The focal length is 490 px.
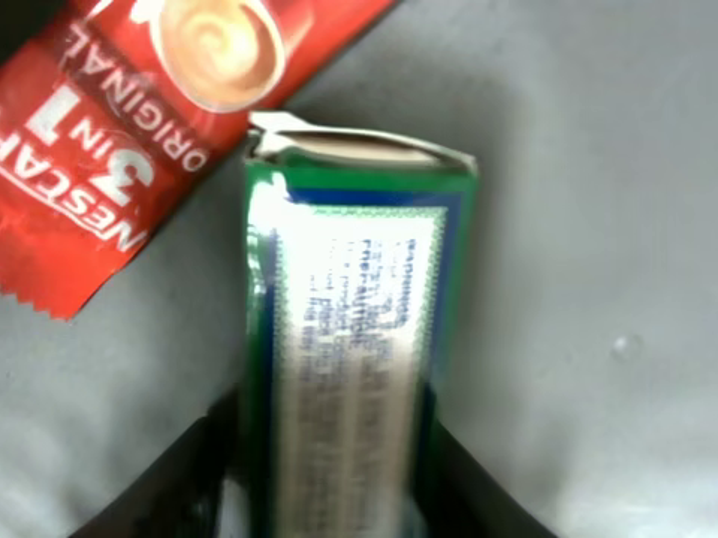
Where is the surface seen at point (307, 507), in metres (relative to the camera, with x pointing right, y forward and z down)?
(-0.008, 0.078, 0.039)

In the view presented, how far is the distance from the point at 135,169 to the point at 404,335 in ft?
0.15

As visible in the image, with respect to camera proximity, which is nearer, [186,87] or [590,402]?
[186,87]

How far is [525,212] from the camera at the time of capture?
9.3 centimetres

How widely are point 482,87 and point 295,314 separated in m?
0.05

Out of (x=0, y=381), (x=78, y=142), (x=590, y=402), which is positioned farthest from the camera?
(x=590, y=402)

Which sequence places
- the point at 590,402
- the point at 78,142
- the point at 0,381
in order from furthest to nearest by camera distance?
the point at 590,402 → the point at 0,381 → the point at 78,142

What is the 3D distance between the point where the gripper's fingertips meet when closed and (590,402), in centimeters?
6.0

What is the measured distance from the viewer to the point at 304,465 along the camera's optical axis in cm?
7.6

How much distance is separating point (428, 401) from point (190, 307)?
4.6cm

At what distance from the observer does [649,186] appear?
0.10 metres

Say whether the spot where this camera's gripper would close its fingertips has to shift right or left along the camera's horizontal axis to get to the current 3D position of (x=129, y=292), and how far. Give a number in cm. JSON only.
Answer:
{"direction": "left", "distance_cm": 3.3}

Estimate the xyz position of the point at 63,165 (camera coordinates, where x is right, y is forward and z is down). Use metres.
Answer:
(-0.043, 0.068, -0.015)

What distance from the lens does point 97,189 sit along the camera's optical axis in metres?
0.07

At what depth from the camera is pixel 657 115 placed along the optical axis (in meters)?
0.09

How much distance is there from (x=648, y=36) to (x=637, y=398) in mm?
72

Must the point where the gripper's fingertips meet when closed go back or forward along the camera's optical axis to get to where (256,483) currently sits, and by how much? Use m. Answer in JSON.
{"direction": "back", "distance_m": 0.017}

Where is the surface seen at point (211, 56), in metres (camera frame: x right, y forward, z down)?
(-0.021, 0.066, -0.030)

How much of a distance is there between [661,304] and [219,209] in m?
0.09

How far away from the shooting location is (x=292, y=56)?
2.76 inches

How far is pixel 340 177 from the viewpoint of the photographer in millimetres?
64

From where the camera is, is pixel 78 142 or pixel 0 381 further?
pixel 0 381

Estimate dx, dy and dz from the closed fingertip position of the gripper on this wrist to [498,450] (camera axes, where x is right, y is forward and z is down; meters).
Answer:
(0.039, 0.013, 0.006)

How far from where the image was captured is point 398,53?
81 millimetres

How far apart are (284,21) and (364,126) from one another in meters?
0.02

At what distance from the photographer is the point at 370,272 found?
0.07 meters

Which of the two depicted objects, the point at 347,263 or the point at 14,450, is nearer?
the point at 347,263
